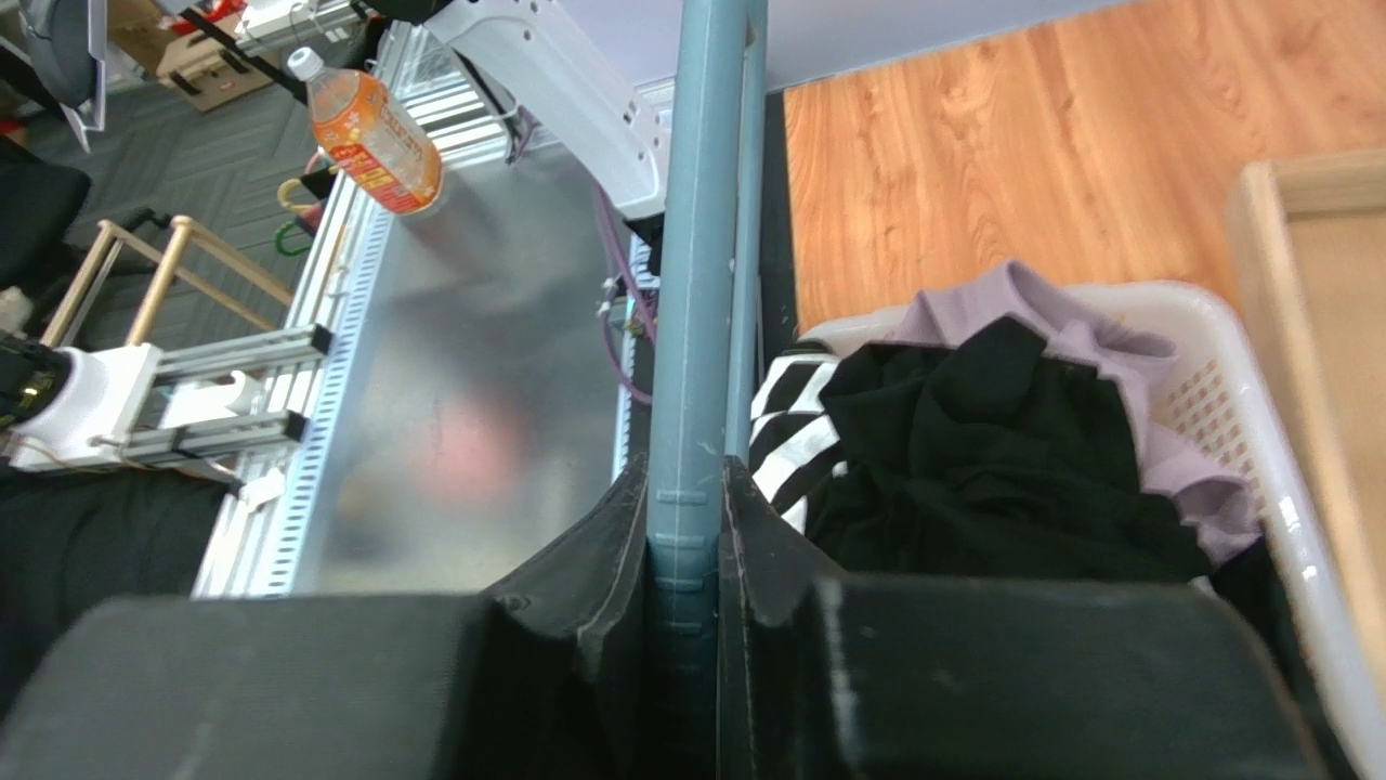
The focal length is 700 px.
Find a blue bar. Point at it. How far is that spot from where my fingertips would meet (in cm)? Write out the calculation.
Where the fingertips would meet: pixel (681, 468), depth ~ 14.9 cm
Blue bar: pixel (680, 532), depth ~ 10.8 cm
Ahead = object depth - fingertip depth = 10.8 - 14.9 = -4.1 cm
Right of the fingertips ~ 0.0 cm
Down from the fingertips ~ 0.5 cm
Total distance = sqrt(ahead**2 + right**2 + down**2) = sqrt((-4.1)**2 + 0.0**2 + 0.5**2) = 4.1 cm
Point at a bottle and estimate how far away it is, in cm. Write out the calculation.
Location: (373, 139)
Edge pixels: (329, 156), (395, 100)
Size in the image = sqrt((395 - 329)**2 + (156 - 100)**2) = 87 px
Real size ~ 9.8 cm
Depth = focal length * real size / size in the image = 700 * 9.8 / 87 = 78.9 cm
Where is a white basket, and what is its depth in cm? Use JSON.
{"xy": [1215, 407], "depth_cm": 39.7}
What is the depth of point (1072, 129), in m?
0.612
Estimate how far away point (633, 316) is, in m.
0.673
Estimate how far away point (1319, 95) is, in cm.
55.0
